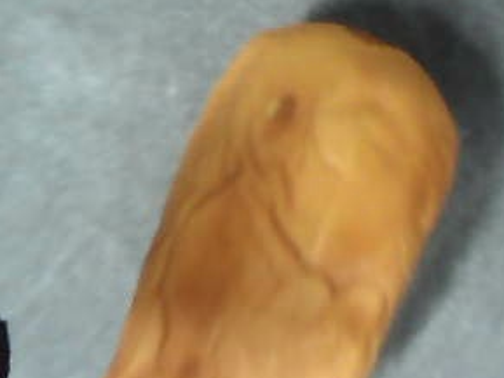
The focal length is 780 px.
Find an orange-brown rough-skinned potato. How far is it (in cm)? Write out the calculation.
Location: (314, 178)
Opposite edges: (162, 217), (391, 316)
Size in the image = √((391 − 162)² + (316 − 217)²) = 249 px
True size ≈ 4.2 cm
Distance = focal length × true size ÷ size in the image = 780 × 4.2 ÷ 249 = 13.2 cm
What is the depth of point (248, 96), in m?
0.134
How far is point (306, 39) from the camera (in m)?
0.138
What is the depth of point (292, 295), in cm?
12.6
